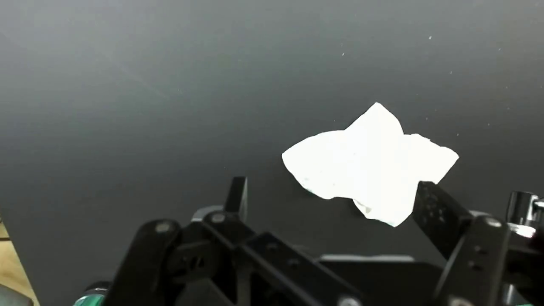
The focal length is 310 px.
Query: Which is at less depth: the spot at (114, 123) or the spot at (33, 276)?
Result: The spot at (114, 123).
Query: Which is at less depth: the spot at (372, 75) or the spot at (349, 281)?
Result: The spot at (349, 281).
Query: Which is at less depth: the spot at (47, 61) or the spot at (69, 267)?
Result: The spot at (47, 61).
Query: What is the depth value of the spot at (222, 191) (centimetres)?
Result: 50 cm.
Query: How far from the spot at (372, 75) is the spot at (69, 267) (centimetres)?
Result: 59 cm.
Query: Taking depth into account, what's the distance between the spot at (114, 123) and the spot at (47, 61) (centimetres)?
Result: 12 cm.
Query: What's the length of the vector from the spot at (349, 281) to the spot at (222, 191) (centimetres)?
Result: 42 cm.
